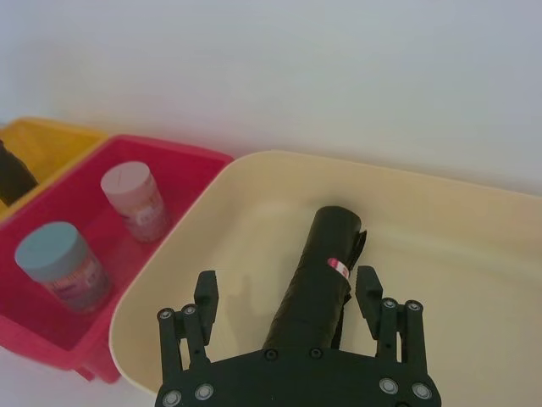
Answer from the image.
pixel (157, 170) observed depth - 0.437 m
more distant: pixel (327, 186) or pixel (47, 91) - pixel (47, 91)
Euclidean distance pixel (461, 56) to pixel (47, 91) - 0.546 m
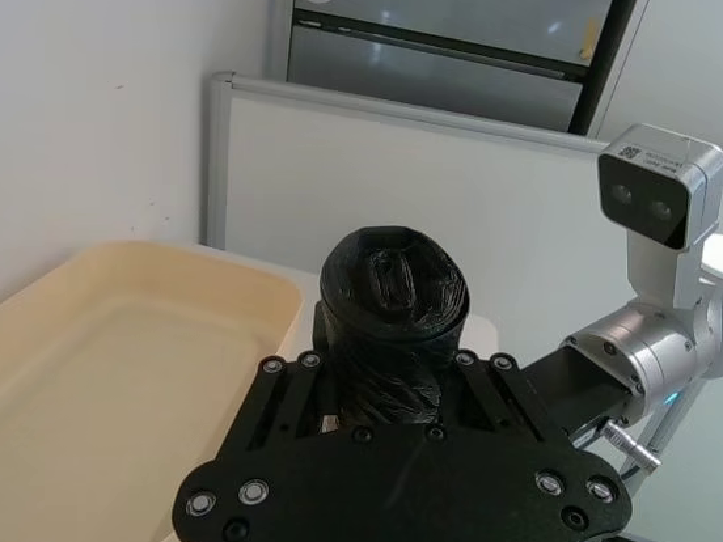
pixel (430, 165) observed depth - 0.806 m
more distant: pixel (25, 533) or pixel (521, 318) - pixel (521, 318)
Euclidean distance pixel (430, 165) to pixel (25, 533) - 0.658 m
